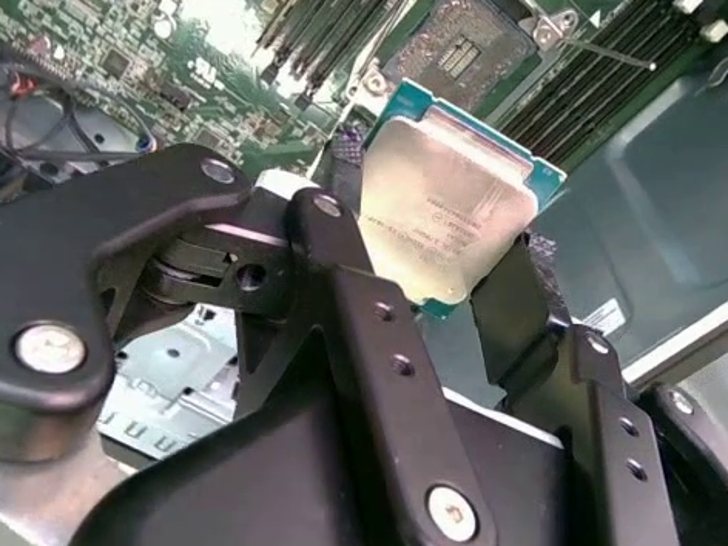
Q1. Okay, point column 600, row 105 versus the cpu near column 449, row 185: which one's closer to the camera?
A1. The closer one is the cpu near column 449, row 185.

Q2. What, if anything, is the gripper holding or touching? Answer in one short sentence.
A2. The gripper is holding a computer processor between its fingers.

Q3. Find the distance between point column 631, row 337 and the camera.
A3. Around 23.3 centimetres.

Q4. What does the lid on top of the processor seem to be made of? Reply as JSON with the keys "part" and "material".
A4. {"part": "processor lid", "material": "metal"}

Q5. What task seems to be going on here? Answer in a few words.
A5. Installing or removing a computer processor

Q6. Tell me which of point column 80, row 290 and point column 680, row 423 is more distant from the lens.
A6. Point column 680, row 423, I'd say.

